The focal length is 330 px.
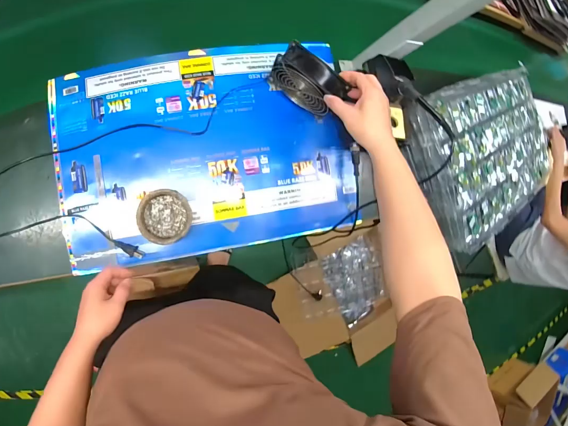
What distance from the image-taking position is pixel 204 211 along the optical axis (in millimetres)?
556

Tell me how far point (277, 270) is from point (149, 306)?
0.843m

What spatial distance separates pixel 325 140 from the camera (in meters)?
0.627

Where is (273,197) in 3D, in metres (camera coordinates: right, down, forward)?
(-0.019, -0.028, 0.592)

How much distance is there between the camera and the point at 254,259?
1223 mm

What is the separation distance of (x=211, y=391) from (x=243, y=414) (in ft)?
0.138

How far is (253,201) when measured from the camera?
57.9 cm

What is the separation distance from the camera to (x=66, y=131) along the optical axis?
47.1cm

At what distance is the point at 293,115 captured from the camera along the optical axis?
0.600 m

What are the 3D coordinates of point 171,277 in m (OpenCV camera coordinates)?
(-0.365, 0.209, 1.006)

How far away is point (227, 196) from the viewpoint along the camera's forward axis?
1.857 feet

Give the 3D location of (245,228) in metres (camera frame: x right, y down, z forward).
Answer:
(-0.069, 0.027, 0.584)

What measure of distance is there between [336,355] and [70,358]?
1.272m

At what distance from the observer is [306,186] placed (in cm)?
61.2

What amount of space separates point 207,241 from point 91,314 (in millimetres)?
241

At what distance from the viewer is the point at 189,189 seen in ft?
1.801
